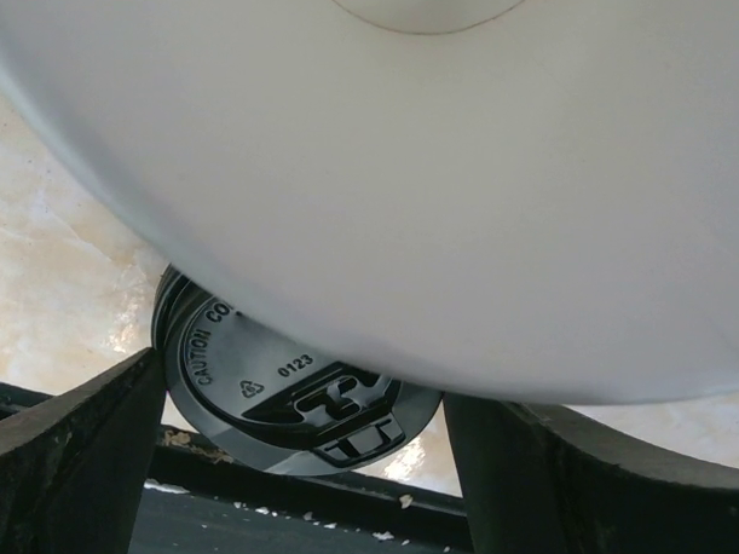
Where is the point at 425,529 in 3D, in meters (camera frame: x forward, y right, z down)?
(0.229, 0.024, 0.110)

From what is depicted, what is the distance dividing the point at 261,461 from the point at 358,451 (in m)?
0.029

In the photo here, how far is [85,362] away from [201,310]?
5.8 cm

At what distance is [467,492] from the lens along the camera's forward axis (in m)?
0.125

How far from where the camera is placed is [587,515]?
0.073m

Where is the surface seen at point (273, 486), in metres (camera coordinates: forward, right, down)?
(0.209, -0.039, 0.086)

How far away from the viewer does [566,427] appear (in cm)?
9.3

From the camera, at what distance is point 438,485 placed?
0.682ft

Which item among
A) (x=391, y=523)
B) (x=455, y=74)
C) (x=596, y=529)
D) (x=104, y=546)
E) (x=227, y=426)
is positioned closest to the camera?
(x=596, y=529)

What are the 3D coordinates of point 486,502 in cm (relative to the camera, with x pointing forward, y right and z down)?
(11.3, 2.5, 4.8)

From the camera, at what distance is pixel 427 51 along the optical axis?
0.116m

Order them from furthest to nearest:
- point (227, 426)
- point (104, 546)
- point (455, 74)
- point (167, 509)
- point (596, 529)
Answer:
point (167, 509)
point (227, 426)
point (455, 74)
point (104, 546)
point (596, 529)

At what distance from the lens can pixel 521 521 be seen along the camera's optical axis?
0.094 meters

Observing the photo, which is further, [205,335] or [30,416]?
[205,335]

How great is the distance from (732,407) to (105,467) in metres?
0.203

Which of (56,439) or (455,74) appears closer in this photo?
(56,439)

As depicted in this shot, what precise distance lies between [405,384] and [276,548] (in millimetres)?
129

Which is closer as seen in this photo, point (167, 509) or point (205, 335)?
point (205, 335)

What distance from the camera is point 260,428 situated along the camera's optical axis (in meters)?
0.149

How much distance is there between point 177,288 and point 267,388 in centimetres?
3.7

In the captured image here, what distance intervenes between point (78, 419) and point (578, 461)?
0.082m

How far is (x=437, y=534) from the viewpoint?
0.231m

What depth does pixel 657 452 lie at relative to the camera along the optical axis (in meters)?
0.083
